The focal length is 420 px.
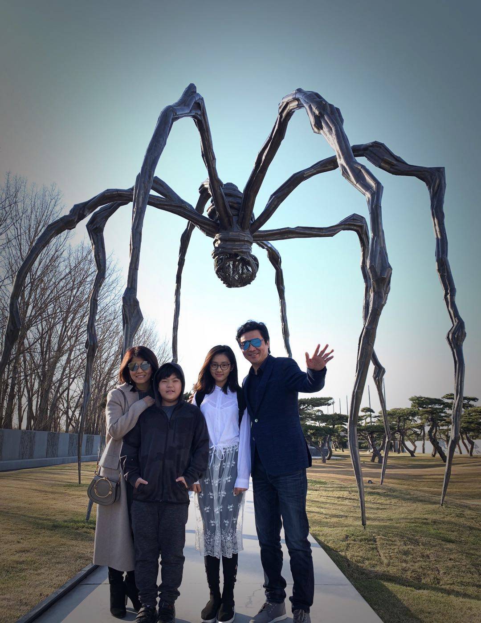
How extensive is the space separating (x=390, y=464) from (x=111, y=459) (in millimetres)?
8060

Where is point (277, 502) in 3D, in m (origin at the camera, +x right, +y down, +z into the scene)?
(0.19, 0.98, 2.13)

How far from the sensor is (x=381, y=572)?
8.45ft

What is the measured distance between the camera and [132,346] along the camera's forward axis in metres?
2.15

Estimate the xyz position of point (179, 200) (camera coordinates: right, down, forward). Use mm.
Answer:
(-502, -918, 3445)

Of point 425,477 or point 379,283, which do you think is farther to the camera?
point 425,477

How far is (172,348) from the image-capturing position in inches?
179

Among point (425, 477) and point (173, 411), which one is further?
point (425, 477)

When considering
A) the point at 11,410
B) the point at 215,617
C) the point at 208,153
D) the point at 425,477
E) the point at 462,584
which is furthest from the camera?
the point at 11,410

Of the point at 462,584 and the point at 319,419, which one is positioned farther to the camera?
the point at 319,419

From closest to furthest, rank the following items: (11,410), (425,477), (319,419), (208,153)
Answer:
(208,153) → (425,477) → (11,410) → (319,419)

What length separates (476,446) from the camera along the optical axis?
21.6 feet

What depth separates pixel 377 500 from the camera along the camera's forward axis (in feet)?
15.9

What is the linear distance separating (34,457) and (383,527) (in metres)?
9.45

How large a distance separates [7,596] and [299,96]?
3144 mm

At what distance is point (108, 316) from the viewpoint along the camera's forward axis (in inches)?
559

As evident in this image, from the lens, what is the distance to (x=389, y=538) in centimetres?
322

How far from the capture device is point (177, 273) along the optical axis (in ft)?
16.0

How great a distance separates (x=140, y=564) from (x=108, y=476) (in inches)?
17.0

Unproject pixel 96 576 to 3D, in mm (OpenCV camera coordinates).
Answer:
(-859, 1587, 2494)

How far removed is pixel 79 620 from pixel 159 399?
102 centimetres

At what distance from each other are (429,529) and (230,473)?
7.56 feet

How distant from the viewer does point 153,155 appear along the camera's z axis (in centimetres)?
237
